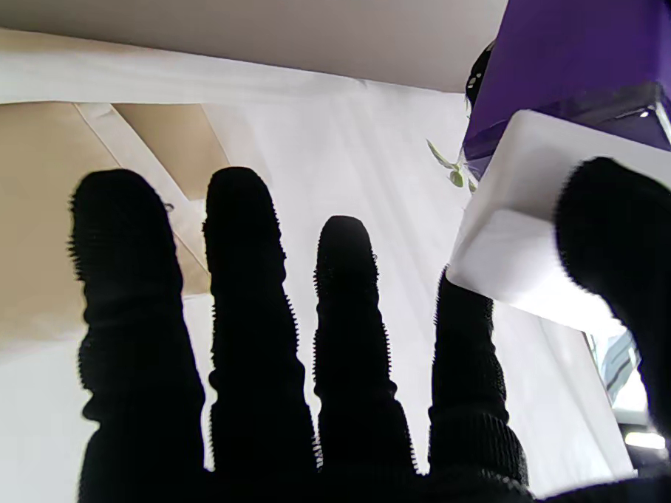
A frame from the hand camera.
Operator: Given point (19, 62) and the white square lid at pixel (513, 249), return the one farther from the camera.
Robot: point (19, 62)
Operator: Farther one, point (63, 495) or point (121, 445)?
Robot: point (63, 495)
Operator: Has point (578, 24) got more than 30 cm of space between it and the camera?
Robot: no
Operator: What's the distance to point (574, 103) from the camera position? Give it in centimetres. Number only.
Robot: 11.7
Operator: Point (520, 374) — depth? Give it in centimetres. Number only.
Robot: 67.9
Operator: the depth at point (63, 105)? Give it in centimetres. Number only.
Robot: 36.3
